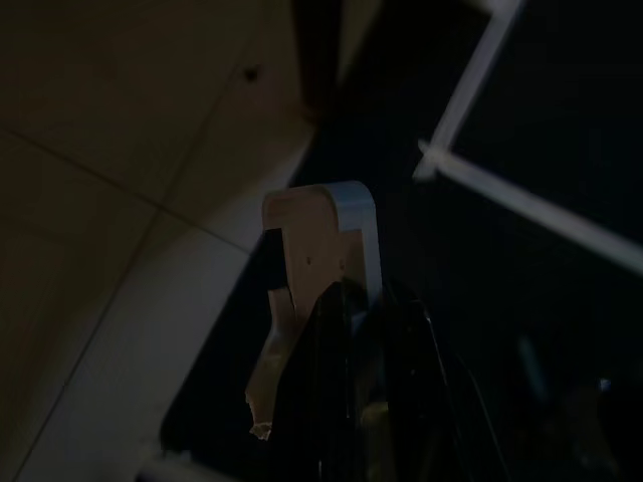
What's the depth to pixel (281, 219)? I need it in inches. 5.6 inches
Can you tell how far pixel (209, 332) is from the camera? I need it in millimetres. 698 millimetres
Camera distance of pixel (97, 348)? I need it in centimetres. 72.5 centimetres
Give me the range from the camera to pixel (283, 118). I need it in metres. 0.788 metres
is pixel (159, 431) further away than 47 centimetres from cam yes
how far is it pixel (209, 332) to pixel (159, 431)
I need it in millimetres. 169 millimetres
